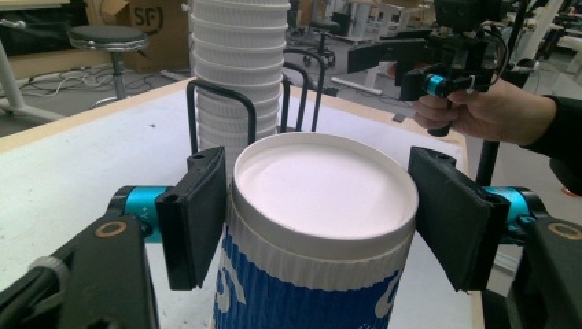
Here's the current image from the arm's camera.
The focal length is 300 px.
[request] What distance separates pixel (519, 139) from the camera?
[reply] 0.330 meters
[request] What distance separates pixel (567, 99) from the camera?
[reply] 0.318 meters
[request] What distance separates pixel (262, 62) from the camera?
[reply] 0.237 meters
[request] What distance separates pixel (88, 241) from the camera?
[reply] 0.060 meters
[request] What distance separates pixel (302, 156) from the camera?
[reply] 0.093 meters
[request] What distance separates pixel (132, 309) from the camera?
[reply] 0.046 meters
